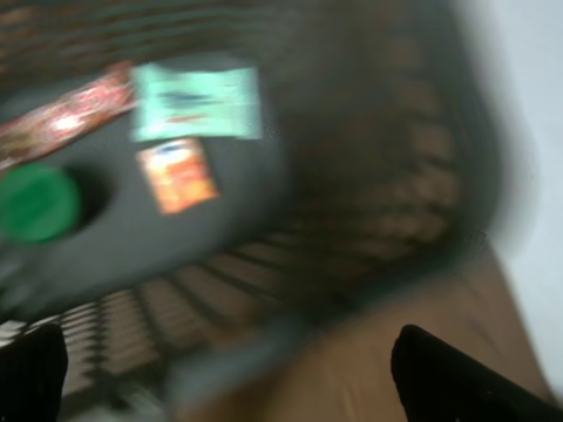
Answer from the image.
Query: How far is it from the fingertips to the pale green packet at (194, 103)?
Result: Measured from the fingertips, the pale green packet at (194, 103) is 38.3cm away.
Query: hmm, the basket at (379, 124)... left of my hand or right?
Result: Compared with the jaws, the basket is off to the right.
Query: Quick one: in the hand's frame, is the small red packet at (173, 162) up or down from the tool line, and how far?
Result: The up/down offset of the small red packet at (173, 162) from the tool axis, in the gripper's frame, is 6.7cm down.
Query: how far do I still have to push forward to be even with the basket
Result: For the fingertips to be even with the basket, the arm must advance 23.5cm.
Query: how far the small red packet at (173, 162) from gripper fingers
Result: The distance from the fingertips to the small red packet at (173, 162) is 35.0cm.
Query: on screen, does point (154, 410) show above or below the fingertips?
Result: Point (154, 410) appears below the fingertips in the image.
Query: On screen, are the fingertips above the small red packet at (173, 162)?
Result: No.
